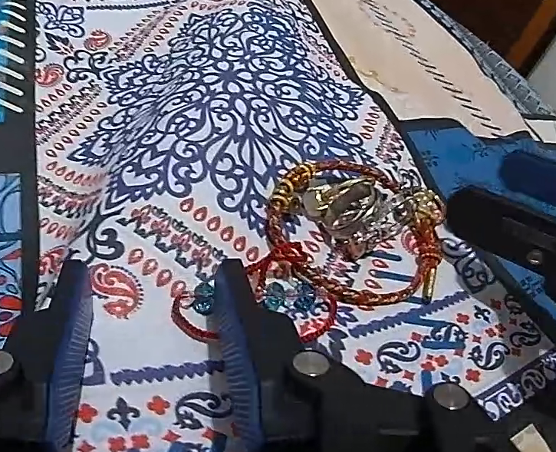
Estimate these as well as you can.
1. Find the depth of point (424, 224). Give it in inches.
About 7.0 in from the camera.
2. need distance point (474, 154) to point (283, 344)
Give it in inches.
It comes to 6.5 in.
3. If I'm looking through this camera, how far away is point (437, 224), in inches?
Its depth is about 7.1 in.
